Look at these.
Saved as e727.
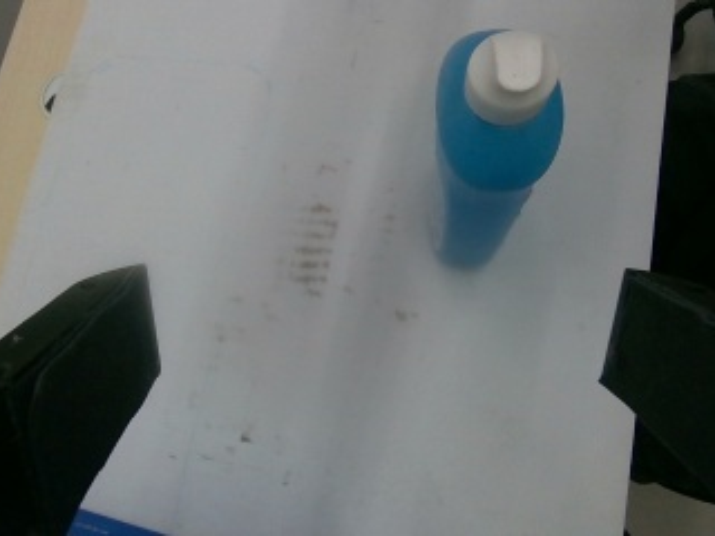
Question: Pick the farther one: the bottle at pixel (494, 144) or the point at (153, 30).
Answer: the point at (153, 30)

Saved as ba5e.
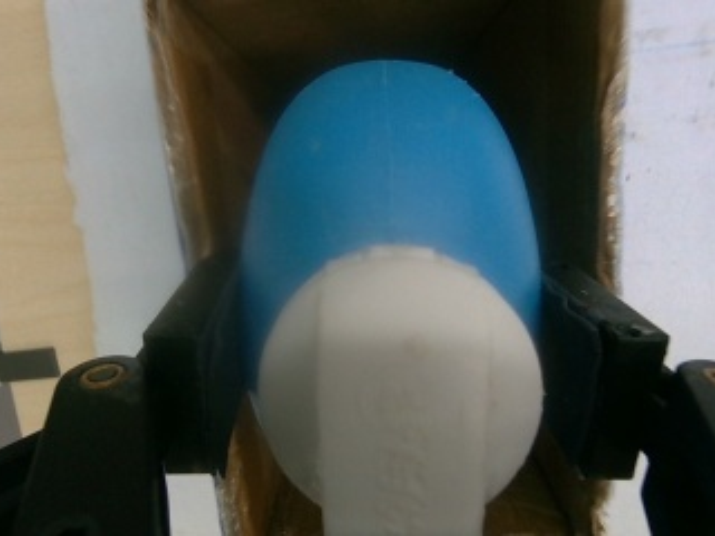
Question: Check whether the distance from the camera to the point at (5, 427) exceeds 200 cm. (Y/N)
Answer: N

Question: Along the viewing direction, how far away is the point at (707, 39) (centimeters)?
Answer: 25.3 cm

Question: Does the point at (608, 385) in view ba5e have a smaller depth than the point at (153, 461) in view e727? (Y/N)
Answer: Y

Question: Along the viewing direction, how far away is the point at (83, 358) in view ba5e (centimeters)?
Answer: 31.3 cm

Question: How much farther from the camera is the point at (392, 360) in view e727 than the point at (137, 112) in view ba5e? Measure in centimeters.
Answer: 7.6 cm

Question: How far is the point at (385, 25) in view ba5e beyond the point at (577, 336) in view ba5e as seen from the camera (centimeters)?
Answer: 7.0 cm

